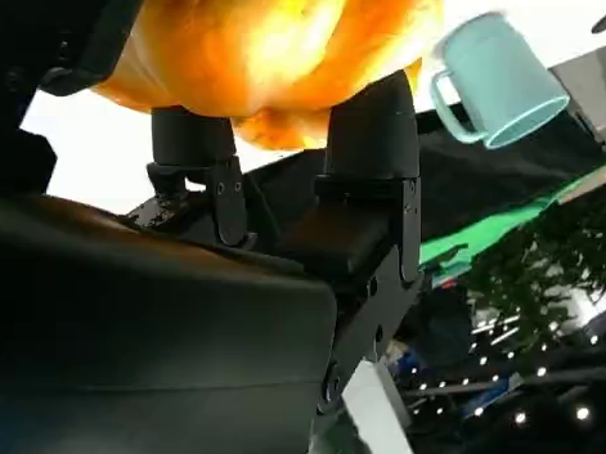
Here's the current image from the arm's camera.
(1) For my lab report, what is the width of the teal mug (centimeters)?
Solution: 9.5
